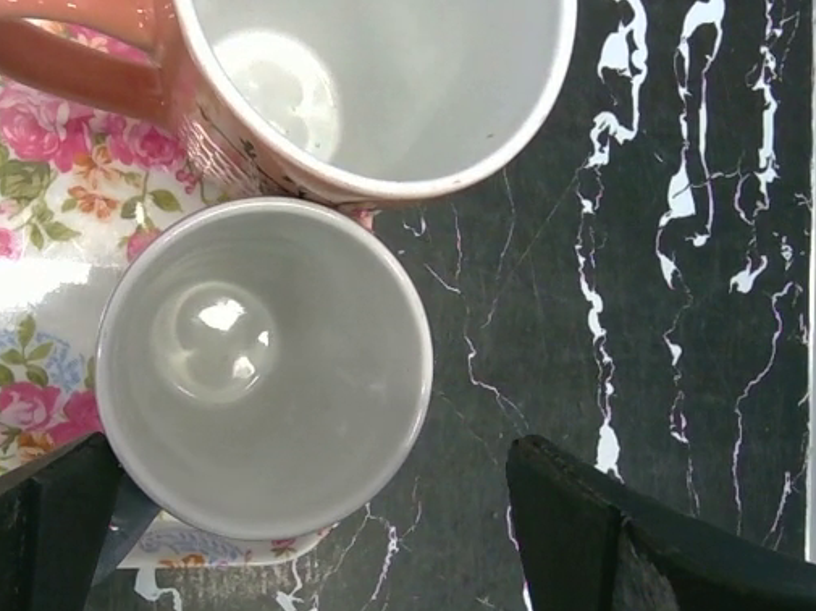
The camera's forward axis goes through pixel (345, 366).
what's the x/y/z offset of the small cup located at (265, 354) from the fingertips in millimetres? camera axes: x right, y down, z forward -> (-15, -21, 48)
